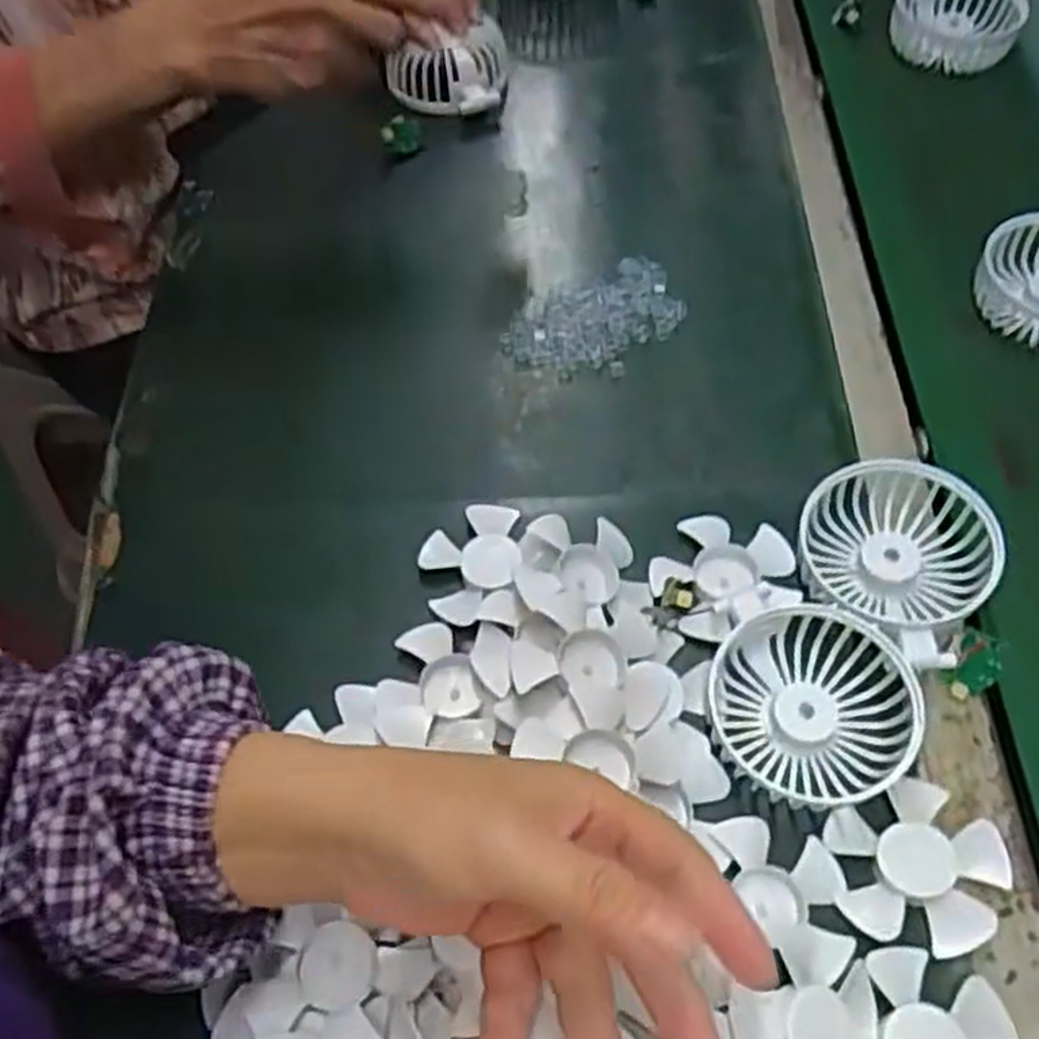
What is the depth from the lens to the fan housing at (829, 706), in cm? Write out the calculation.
Edges: (706, 706), (924, 706)
True span across the line of sight ≈ 9.5 cm
Span in pixels = 924 − 706 = 218 px
Focal length ≈ 960 px
Distance from the camera = focal length × true span / span in pixels = 960 × 9.5 / 218 = 41.8 cm
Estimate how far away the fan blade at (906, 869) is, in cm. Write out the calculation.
Edges: (824, 845), (1006, 845)
True span across the line of sight ≈ 7.4 cm
Span in pixels = 1006 − 824 = 182 px
Distance from the camera = focal length × true span / span in pixels = 960 × 7.4 / 182 = 39.0 cm
